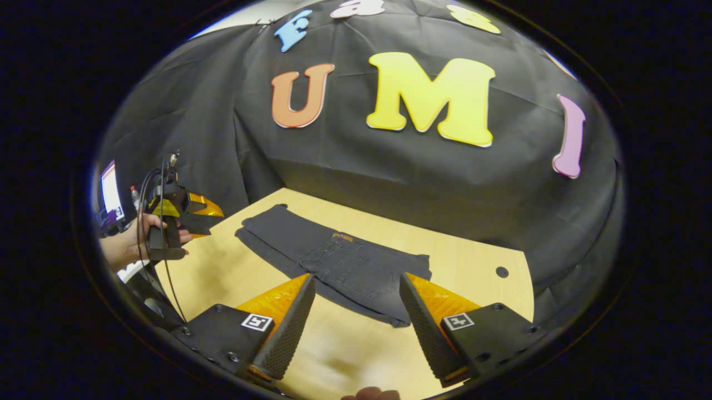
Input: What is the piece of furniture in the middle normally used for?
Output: Putting things on or working at
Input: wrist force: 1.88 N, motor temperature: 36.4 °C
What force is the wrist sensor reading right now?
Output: 1.88 N
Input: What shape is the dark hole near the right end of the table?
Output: Round
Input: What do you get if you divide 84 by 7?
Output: 12
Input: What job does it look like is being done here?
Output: It looks like a piece of dark fabric or clothing is being handled with grippers, perhaps to fold it.
Input: What depth would a depth sensor at the camera report for the worktop seen at x=461, y=261? Reply in plain English.
Output: The worktop seen at x=461, y=261 sits about 0.443 metres away.
